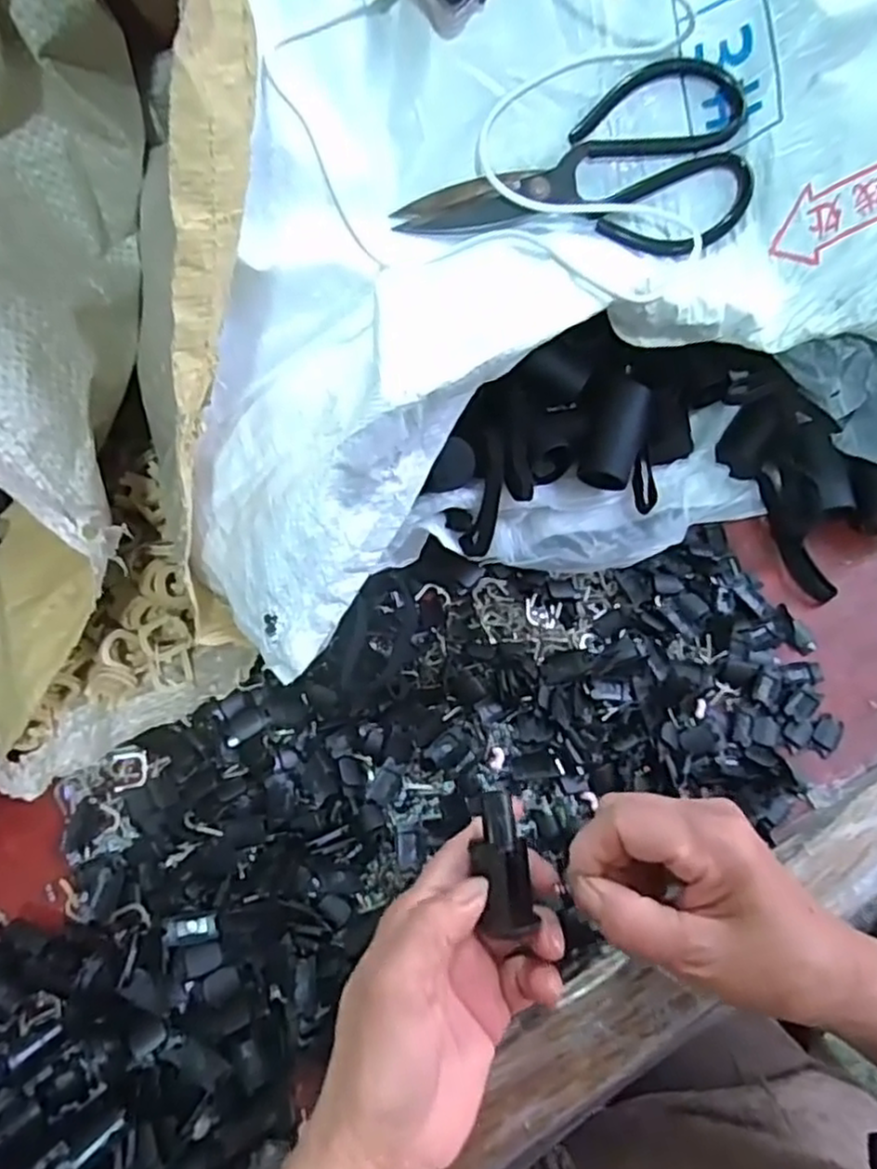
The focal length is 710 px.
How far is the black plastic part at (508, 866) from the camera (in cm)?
28.3
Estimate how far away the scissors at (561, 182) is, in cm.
41.2
